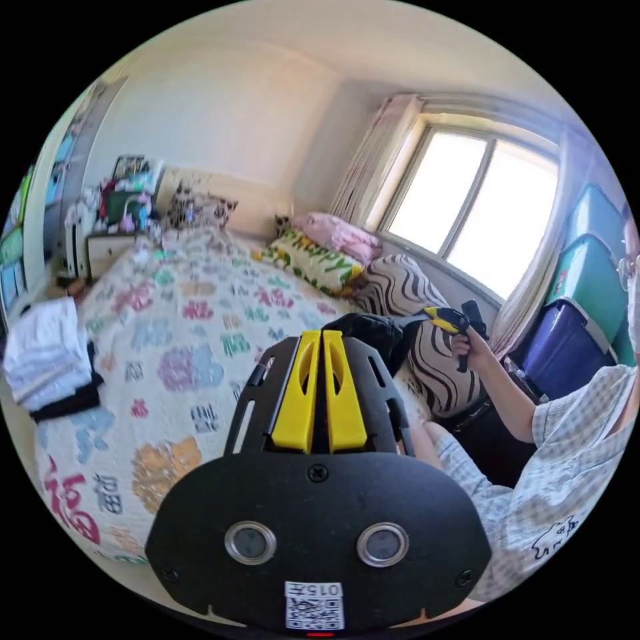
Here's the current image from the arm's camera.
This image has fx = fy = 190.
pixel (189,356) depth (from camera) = 48.1 cm
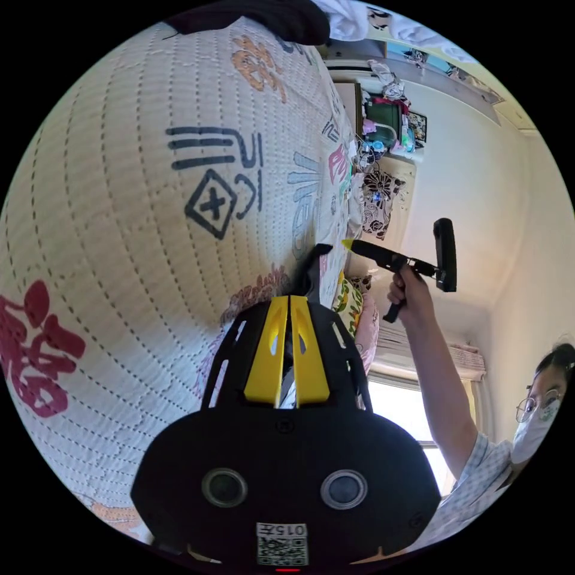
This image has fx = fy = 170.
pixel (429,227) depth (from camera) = 138.9 cm
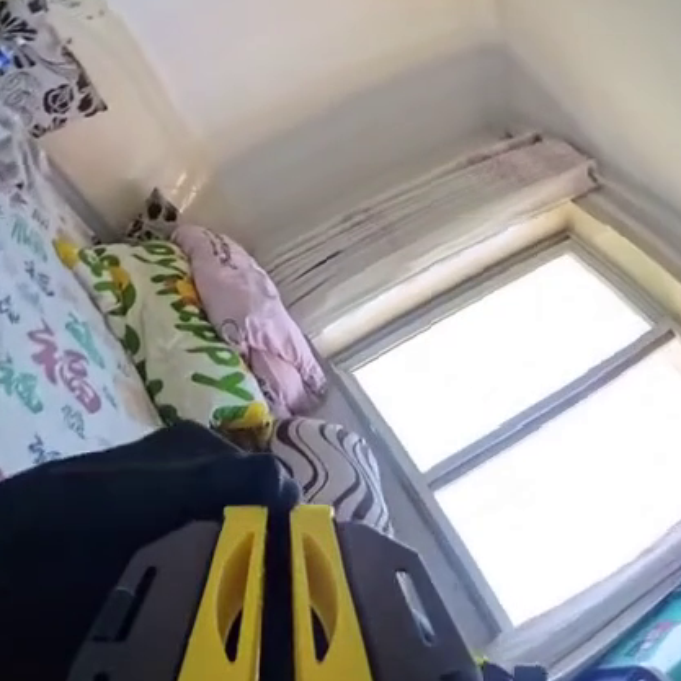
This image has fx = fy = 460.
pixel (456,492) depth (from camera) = 174.3 cm
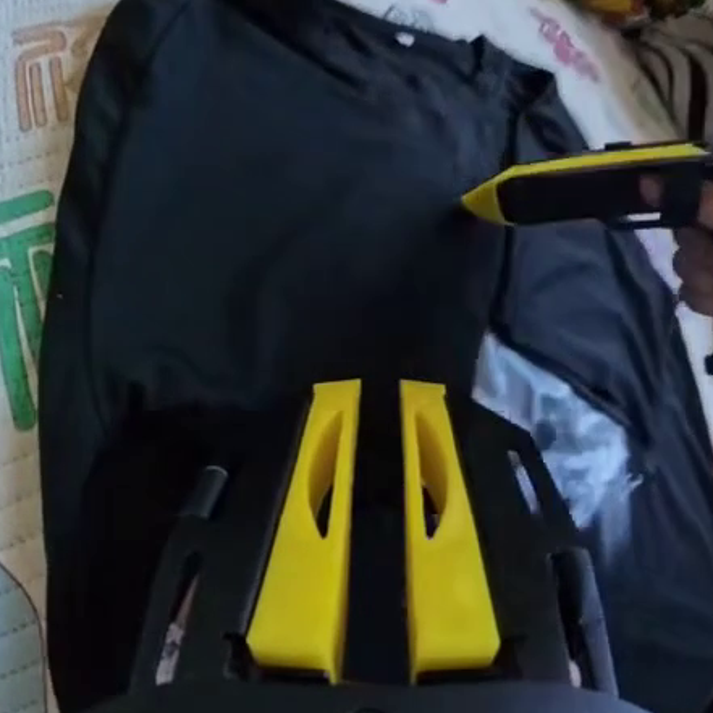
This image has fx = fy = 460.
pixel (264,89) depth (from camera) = 21.8 cm
